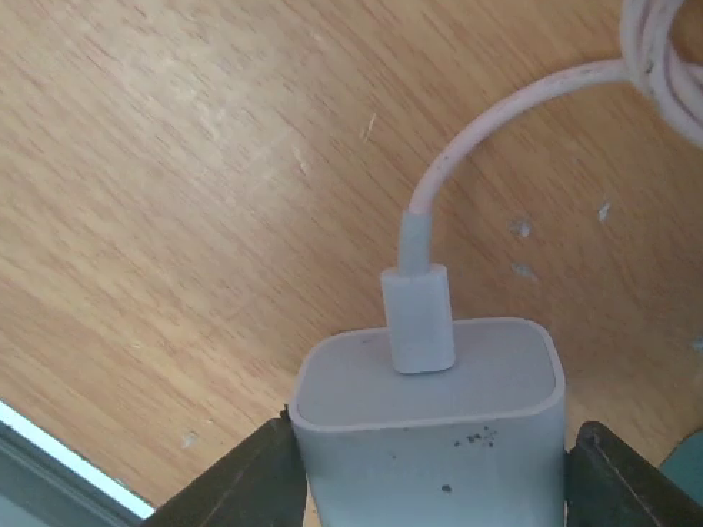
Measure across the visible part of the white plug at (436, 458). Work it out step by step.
Real size: about 3.9 cm
Edges: (302, 458), (563, 458)
Size in pixels = 563 - 302 = 261 px
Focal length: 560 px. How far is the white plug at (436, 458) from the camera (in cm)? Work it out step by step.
Distance from the camera = focal length * real size / size in pixels = 560 * 3.9 / 261 = 8.4 cm
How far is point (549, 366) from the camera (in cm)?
8.9
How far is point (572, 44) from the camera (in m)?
0.084
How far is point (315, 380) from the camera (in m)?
0.092
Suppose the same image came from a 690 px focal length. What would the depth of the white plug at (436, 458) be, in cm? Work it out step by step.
Distance from the camera = focal length * real size / size in pixels = 690 * 3.9 / 261 = 10.3 cm
